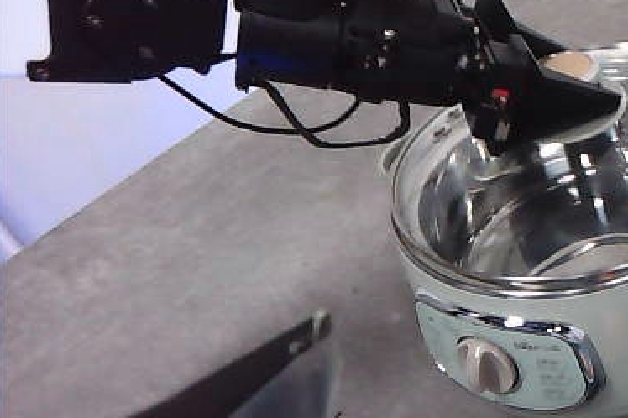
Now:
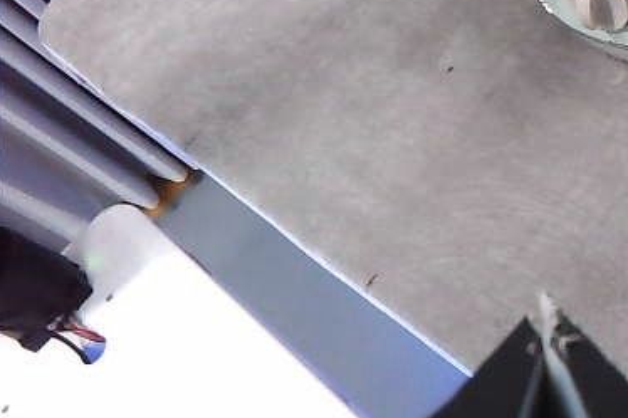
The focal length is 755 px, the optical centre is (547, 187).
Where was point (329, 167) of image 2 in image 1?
out of view
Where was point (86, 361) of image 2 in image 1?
out of view
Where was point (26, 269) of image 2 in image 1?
out of view
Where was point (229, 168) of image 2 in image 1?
out of view
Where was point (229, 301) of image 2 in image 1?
out of view
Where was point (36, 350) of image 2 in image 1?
out of view
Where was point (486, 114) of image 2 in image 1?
out of view
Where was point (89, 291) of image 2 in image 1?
out of view
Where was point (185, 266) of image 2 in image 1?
out of view
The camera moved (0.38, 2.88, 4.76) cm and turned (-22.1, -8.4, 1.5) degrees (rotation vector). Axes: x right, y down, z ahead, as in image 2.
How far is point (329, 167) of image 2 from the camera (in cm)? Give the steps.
In image 1: out of view, so can't triangulate
Estimated depth: about 50.5 cm
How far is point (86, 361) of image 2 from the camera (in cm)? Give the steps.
In image 1: out of view, so can't triangulate
Estimated depth: about 48.2 cm
